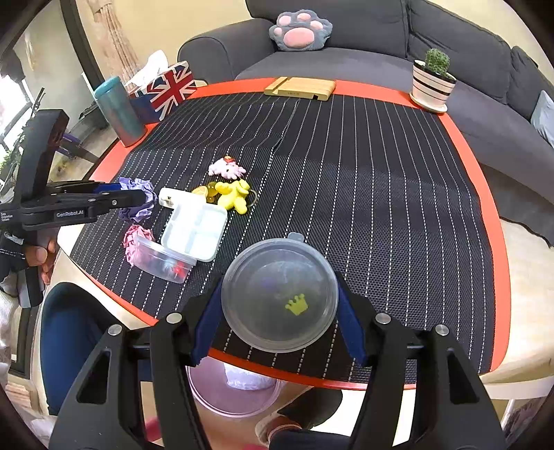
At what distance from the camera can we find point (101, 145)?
1474 mm

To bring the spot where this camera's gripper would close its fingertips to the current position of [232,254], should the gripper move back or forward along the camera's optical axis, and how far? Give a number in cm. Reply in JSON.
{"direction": "forward", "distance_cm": 6.6}

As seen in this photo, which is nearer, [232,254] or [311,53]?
[232,254]

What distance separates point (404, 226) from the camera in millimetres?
185

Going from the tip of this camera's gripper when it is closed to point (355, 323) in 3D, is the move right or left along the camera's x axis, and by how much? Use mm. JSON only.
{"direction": "right", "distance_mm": 31}

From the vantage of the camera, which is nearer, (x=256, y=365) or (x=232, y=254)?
(x=256, y=365)

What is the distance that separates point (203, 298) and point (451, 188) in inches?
11.25

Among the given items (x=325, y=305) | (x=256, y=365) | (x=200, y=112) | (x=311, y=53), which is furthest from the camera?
(x=311, y=53)

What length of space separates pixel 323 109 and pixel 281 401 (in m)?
0.721

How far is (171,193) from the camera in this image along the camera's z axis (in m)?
0.227

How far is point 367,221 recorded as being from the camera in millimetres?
195

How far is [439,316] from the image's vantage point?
13.4 centimetres

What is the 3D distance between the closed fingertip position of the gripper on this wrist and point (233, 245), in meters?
0.083

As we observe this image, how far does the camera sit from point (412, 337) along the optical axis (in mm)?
64

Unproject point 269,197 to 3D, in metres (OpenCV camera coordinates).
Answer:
(-0.008, -0.029, 0.226)

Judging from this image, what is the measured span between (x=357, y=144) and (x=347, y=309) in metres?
0.235

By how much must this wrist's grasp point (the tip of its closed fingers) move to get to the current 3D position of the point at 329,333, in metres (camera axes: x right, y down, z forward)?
(0.041, 0.049, 0.018)

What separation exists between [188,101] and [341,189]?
1.439 ft

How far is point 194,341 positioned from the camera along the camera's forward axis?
6.7 centimetres

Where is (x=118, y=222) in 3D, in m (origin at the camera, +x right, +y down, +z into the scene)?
(-0.223, -0.003, 0.242)

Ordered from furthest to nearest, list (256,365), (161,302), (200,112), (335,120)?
(200,112) > (335,120) > (161,302) > (256,365)

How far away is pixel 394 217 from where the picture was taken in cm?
19.3

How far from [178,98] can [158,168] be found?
263 mm

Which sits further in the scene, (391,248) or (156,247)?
(391,248)

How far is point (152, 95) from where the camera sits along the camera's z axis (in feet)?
1.118

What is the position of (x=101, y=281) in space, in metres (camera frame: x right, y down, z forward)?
(-0.218, 0.072, 0.194)

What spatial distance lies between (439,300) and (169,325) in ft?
0.671
